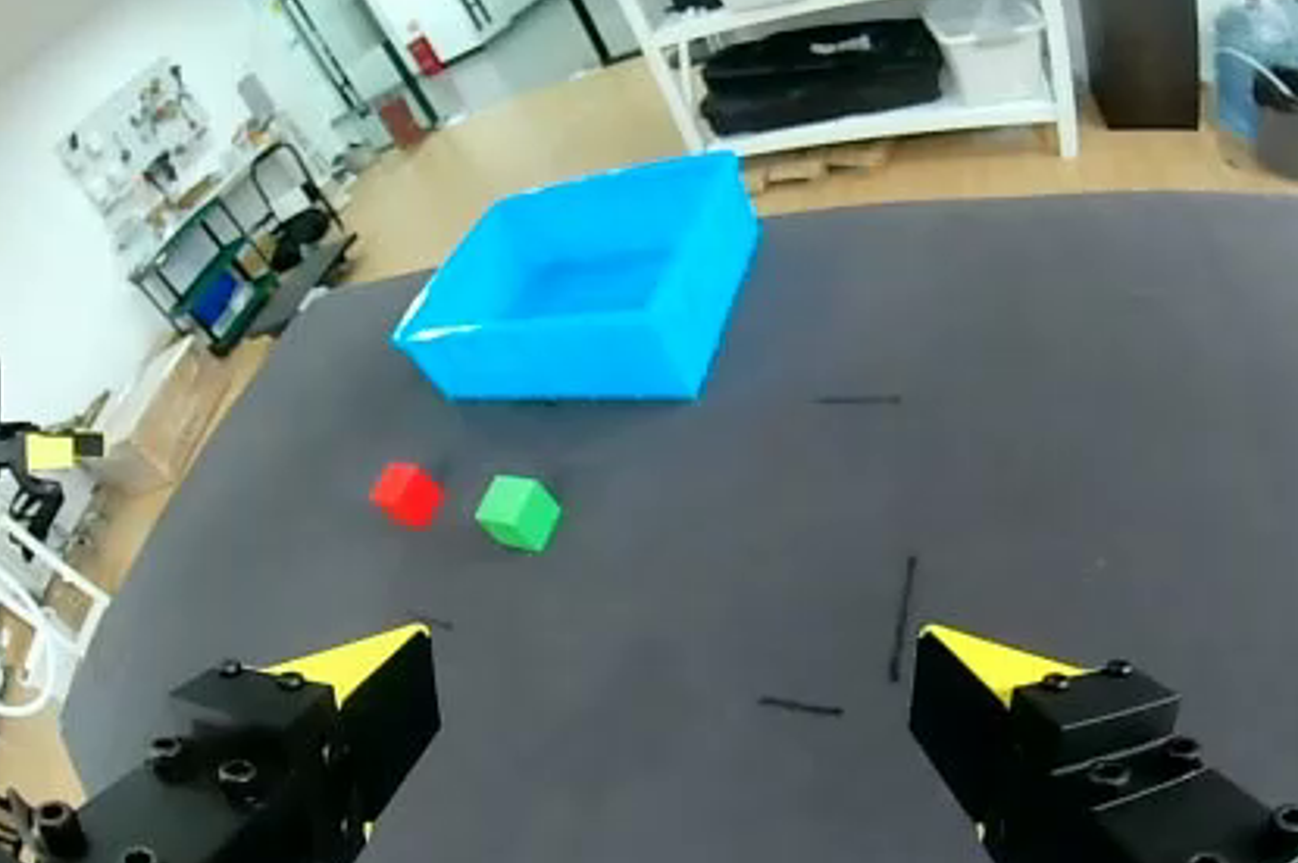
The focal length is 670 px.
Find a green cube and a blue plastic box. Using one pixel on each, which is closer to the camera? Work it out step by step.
Green cube: at (520, 511), depth ≈ 34.6 cm
Blue plastic box: at (589, 289), depth ≈ 51.3 cm
Comparison: 34.6 < 51.3
Closer to the camera: green cube
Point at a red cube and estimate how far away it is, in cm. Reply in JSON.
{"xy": [408, 495], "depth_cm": 40.1}
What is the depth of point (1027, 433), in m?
0.292
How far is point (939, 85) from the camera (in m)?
1.612
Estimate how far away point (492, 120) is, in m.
3.507
